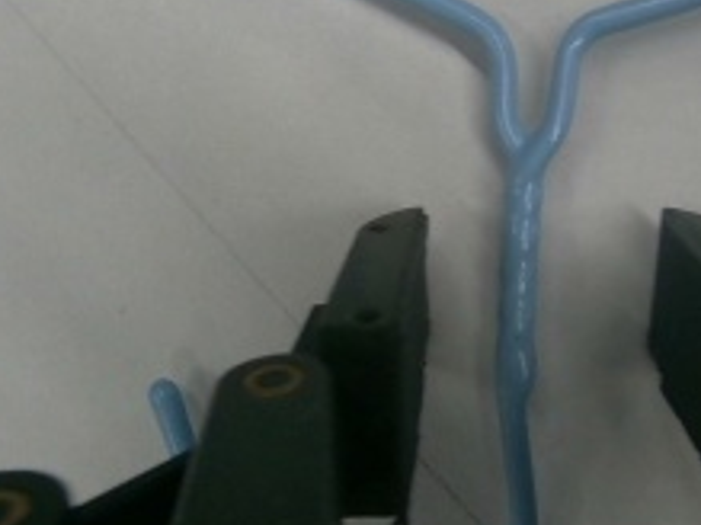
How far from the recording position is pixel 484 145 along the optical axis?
0.353 feet

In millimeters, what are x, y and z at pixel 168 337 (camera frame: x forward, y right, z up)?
(119, -28, -12)

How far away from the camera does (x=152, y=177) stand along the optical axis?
119 millimetres

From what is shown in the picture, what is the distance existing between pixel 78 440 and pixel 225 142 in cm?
5.3

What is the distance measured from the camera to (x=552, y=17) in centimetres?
10.5

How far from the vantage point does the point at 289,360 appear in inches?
2.81

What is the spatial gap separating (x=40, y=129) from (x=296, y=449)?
0.282 feet

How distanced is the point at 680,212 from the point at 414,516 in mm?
62

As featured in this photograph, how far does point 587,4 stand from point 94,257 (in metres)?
0.089

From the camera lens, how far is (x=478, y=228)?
0.108 m

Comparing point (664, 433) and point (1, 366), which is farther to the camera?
point (1, 366)

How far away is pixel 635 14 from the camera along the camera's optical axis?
0.329ft

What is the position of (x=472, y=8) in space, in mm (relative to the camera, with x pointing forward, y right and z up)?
(107, 19, 40)

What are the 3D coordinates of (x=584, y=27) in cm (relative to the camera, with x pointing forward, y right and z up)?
(10.2, 3.6, 3.7)

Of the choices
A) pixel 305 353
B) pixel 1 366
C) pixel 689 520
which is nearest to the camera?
pixel 305 353

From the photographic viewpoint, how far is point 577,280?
0.345 ft

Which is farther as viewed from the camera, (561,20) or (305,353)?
(561,20)

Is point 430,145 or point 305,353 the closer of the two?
point 305,353

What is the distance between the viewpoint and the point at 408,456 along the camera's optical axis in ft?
0.249

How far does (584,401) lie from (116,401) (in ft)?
0.244

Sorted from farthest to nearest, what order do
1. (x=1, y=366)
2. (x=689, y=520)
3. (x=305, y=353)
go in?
1. (x=1, y=366)
2. (x=689, y=520)
3. (x=305, y=353)

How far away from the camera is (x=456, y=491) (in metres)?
0.110

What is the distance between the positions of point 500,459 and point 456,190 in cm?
4.3
